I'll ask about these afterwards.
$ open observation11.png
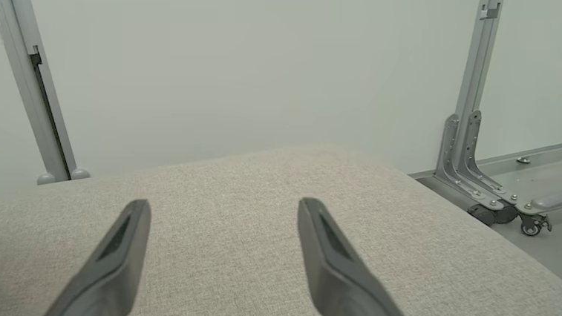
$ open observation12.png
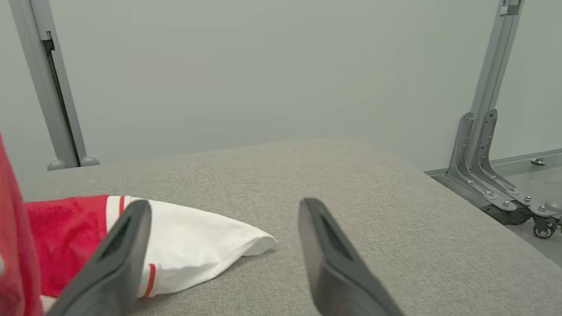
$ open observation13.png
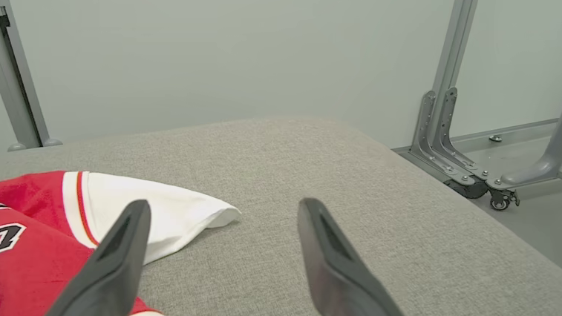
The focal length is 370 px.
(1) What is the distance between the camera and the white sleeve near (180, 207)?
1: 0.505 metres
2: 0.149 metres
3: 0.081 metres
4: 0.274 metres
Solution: 4
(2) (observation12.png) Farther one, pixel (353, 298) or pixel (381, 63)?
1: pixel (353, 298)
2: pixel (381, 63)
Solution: 2
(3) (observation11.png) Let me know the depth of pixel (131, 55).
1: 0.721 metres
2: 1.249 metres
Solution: 1
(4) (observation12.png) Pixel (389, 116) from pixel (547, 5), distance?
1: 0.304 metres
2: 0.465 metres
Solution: 2
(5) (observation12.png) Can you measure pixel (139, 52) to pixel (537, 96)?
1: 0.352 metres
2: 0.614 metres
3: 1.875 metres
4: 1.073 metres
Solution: 4
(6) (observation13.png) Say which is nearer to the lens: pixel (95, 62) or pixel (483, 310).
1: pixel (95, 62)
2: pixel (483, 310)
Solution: 2
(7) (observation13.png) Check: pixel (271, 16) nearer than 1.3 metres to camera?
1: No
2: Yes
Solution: 2
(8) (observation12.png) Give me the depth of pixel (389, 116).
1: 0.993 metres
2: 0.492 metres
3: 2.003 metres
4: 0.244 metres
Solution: 1
